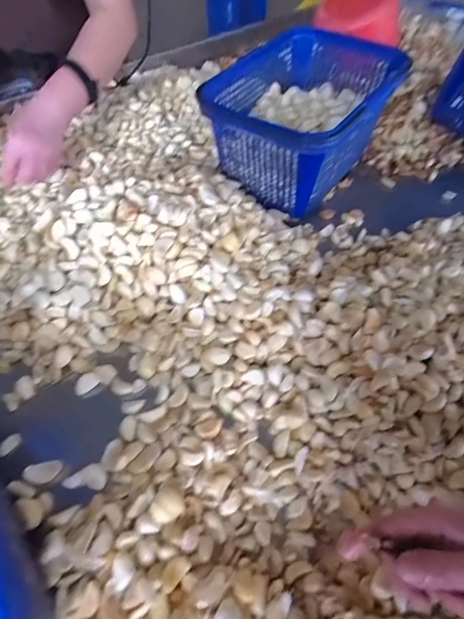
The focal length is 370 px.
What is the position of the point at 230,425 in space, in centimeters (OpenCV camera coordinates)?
(-0.2, 14.0, 44.2)

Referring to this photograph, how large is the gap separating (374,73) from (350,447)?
25.09 inches

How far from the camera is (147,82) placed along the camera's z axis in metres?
0.809

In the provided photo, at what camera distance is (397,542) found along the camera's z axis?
272 millimetres

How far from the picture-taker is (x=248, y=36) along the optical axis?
84.3cm

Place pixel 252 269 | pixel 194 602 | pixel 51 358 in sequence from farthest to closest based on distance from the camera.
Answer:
pixel 252 269
pixel 51 358
pixel 194 602

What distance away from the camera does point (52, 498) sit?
1.274 ft

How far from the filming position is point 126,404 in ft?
1.455

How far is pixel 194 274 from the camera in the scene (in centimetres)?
48.9

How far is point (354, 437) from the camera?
428 millimetres

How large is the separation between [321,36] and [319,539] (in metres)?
0.792

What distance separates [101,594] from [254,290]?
357mm

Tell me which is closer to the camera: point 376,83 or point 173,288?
point 173,288

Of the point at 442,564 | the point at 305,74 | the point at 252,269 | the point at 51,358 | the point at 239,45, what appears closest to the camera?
the point at 442,564

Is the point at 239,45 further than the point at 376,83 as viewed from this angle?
Yes

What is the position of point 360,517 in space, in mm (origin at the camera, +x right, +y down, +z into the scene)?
(136, 219, 387)

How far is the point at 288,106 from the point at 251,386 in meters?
0.477

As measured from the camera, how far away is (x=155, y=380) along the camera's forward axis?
46.3 cm

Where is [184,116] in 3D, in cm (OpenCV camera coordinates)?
(-9.5, -38.5, 73.0)

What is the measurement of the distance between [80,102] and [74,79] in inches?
1.28

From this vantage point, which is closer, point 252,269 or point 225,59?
point 252,269

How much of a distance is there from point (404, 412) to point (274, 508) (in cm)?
18.7

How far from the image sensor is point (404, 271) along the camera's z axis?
505 millimetres
